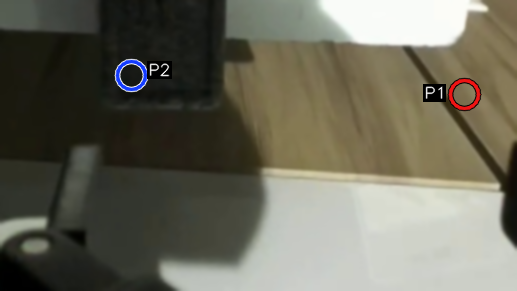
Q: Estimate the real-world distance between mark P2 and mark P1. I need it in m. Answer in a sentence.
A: Going straight from mark P2 to mark P1 covers 0.464 metres.
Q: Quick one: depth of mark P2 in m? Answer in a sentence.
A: From the viewpoint of this photo, mark P2 is 0.280 metres away.
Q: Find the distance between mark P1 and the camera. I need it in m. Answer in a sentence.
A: The z-distance from the camera to mark P1 is 0.683 metres.
